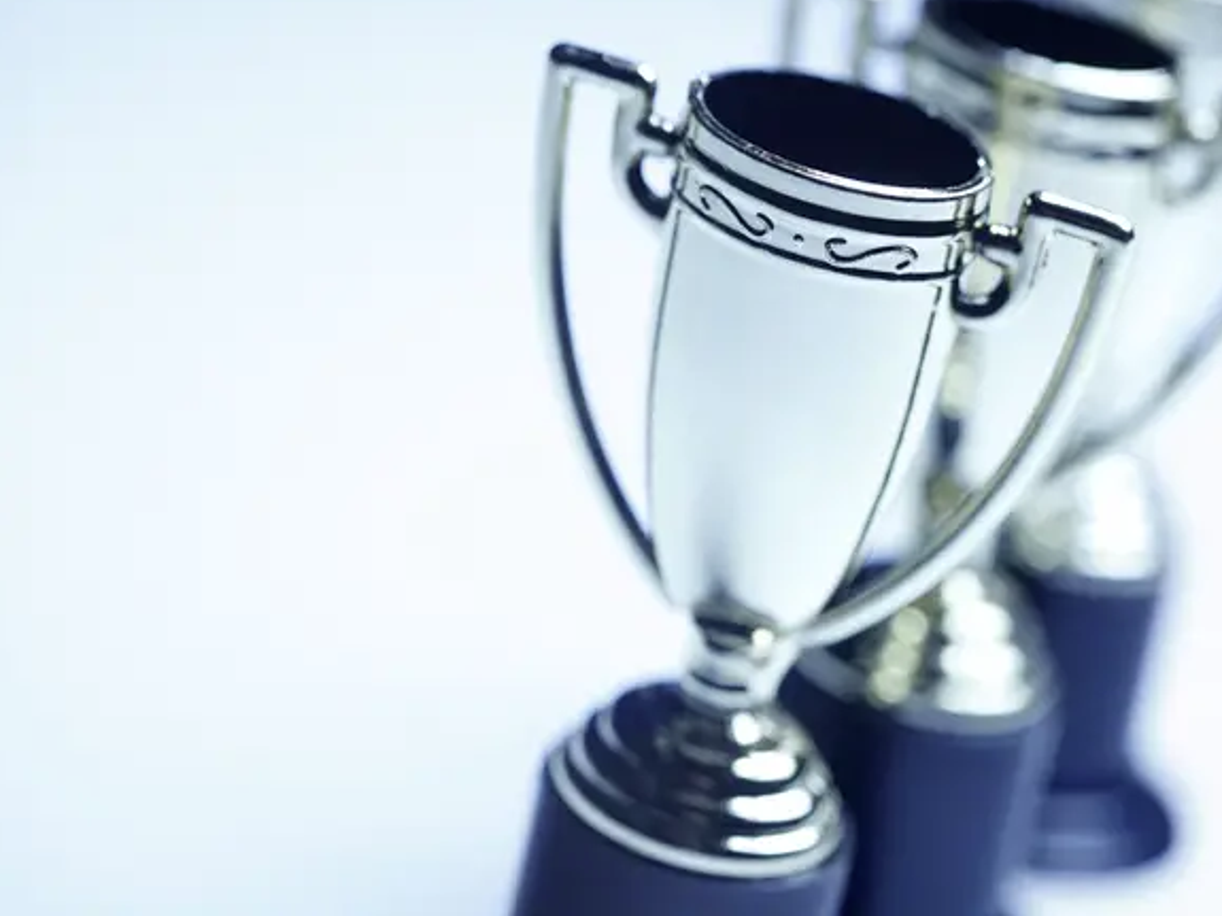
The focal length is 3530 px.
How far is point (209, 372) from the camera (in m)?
0.439
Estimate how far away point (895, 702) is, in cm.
35.6
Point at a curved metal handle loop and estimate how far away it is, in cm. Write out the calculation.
Position in the image: (549, 228)
Endpoints: (591, 49), (651, 572)
Apparent size = √((651 − 591)² + (572 − 49)²) = 526 px
Actual size ≈ 4.8 cm
Distance from the camera = focal length × actual size / apparent size = 3530 × 4.8 / 526 = 32.2 cm
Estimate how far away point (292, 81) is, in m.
0.542
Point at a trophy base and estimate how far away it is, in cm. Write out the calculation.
Position in the image: (1101, 829)
Endpoints: (1031, 844), (1172, 819)
Apparent size = √((1172 − 1031)² + (844 − 819)²) = 143 px
Actual size ≈ 1.7 cm
Distance from the camera = focal length × actual size / apparent size = 3530 × 1.7 / 143 = 42.0 cm
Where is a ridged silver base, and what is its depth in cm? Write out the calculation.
Position in the image: (702, 785)
Endpoints: (557, 749), (842, 821)
Apparent size = √((842 − 557)² + (821 − 749)²) = 294 px
Actual size ≈ 2.7 cm
Distance from the camera = focal length × actual size / apparent size = 3530 × 2.7 / 294 = 32.4 cm
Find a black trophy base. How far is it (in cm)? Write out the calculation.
Position in the image: (1097, 723)
Endpoints: (1089, 579), (1106, 872)
Apparent size = √((1106 − 1089)² + (872 − 579)²) = 293 px
Actual size ≈ 3.4 cm
Distance from the camera = focal length × actual size / apparent size = 3530 × 3.4 / 293 = 41.0 cm
